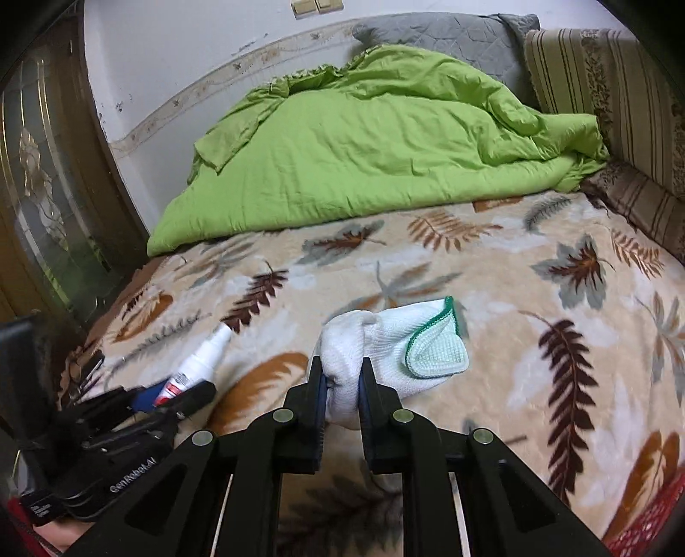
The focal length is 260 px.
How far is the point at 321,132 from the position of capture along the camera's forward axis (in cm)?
53.3

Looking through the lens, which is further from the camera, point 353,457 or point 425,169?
point 425,169

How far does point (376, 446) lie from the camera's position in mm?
69

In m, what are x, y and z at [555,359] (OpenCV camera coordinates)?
(0.190, 0.055, 0.167)

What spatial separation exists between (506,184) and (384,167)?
26.1 cm

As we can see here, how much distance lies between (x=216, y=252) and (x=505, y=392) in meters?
0.567

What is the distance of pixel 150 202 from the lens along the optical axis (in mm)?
954

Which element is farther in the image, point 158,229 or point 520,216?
point 158,229

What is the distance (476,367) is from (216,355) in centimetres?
21.4

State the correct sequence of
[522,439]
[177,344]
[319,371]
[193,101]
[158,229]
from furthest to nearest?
[193,101] > [158,229] > [177,344] > [522,439] > [319,371]

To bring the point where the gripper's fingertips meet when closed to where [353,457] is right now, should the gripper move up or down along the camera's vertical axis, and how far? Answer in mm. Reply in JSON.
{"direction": "down", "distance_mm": 80}

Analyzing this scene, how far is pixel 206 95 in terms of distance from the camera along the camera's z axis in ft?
2.218

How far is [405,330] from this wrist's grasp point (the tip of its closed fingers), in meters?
0.043

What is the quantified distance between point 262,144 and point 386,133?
297 millimetres

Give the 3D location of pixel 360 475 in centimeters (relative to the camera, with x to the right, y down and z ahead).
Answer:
(1.5, 12.4, 15.1)

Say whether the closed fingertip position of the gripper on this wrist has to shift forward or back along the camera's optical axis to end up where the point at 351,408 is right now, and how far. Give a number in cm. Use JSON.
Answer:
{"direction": "back", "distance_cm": 2.2}

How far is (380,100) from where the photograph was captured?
0.541 m

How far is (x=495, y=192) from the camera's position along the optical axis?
0.419m

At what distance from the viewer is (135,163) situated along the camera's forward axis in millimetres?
824

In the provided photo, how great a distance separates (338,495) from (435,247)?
330 mm

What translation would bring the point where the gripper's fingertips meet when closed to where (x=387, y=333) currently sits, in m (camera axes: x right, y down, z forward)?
(0.025, -0.016, 0.009)

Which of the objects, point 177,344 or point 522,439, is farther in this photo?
point 177,344

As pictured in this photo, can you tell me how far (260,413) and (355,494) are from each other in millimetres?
113

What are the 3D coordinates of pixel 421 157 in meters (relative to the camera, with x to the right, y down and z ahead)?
(0.179, -0.296, 0.488)

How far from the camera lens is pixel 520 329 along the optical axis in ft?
0.678

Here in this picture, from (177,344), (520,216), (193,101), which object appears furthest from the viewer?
(193,101)

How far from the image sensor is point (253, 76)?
25.47 inches
